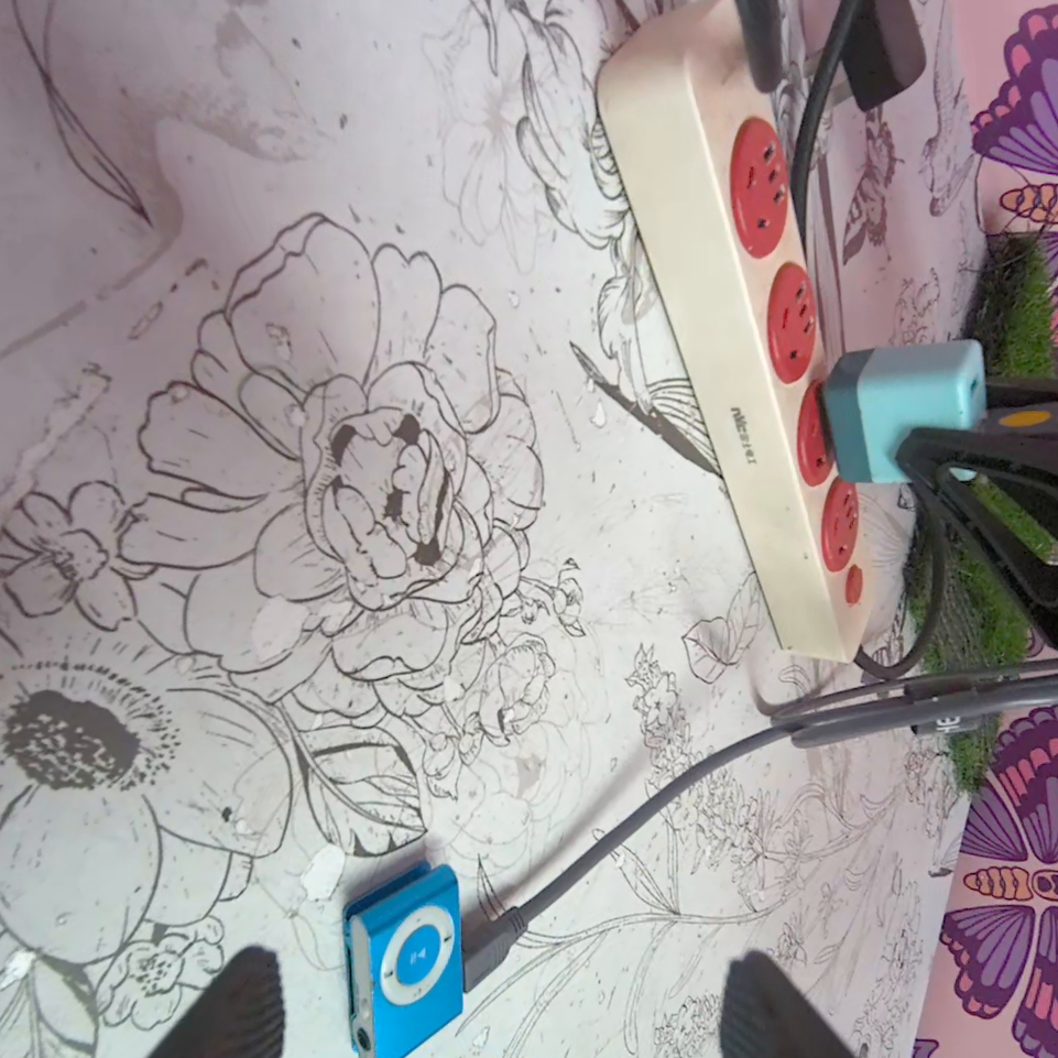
The length of the cream power strip is about 246 millimeters.
